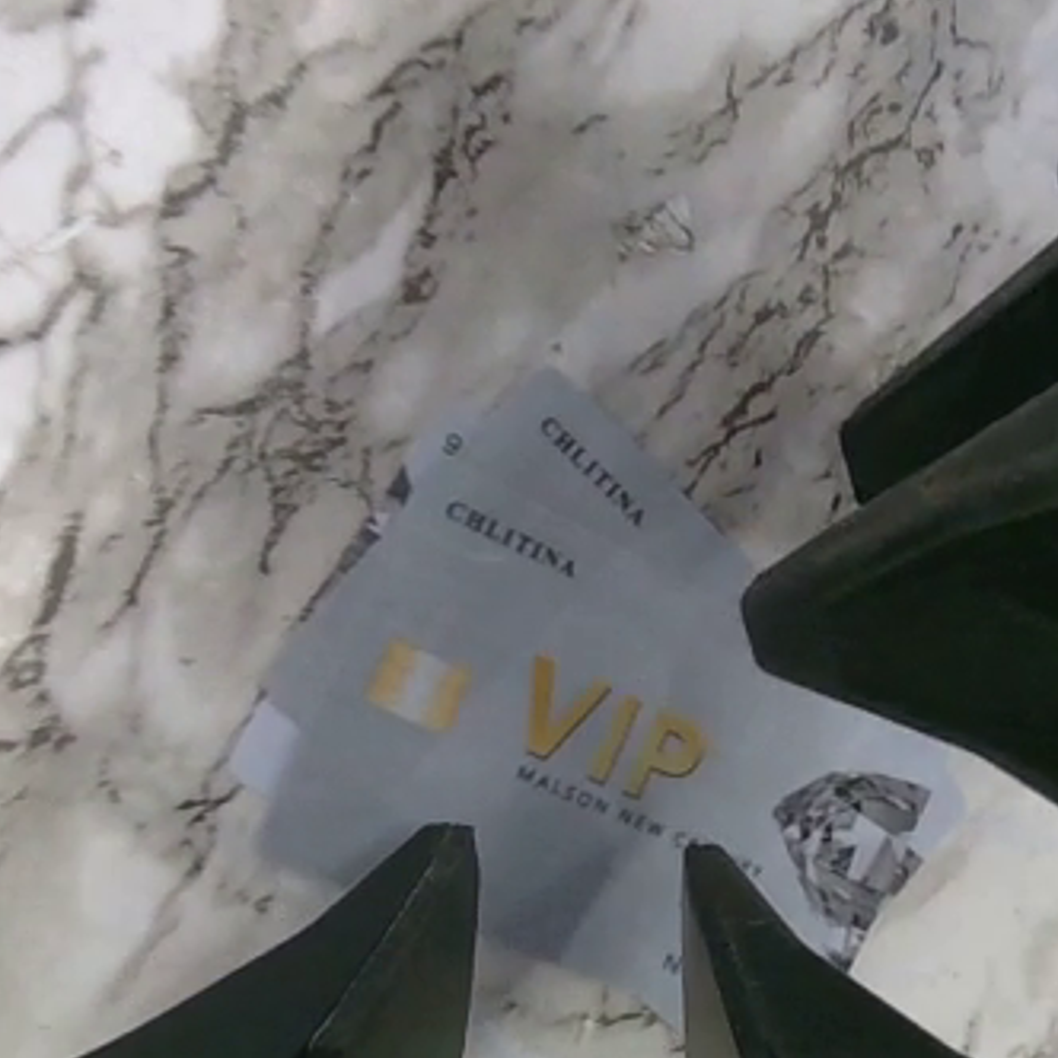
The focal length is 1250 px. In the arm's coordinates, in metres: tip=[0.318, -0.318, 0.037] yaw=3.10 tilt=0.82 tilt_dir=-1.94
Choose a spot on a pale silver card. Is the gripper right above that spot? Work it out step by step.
Pale silver card: at (552, 705)
Spot straight below the gripper: (528, 843)
Error right in the image ≈ 0.003 m
Error up in the image ≈ 0.018 m
Image right, in the arm's axes = (cos(yaw), sin(yaw)) = (cos(3.10), sin(3.10)) = (-0.999, 0.042)
Image up, in the arm's axes = (-sin(yaw), cos(yaw)) = (-0.042, -0.999)
Move = error right × image right + error up × image up = 0.003 × (-0.999, 0.042) + 0.018 × (-0.042, -0.999) = (-0.004, -0.018) m
Goal = tip + move = (0.318, -0.318) + (-0.004, -0.018) = (0.314, -0.336) m
Length of the move = √((-0.004)² + (-0.018)²) = 0.018 m
Lined up (within 0.02 m)? 0.018 < 0.02, so yes
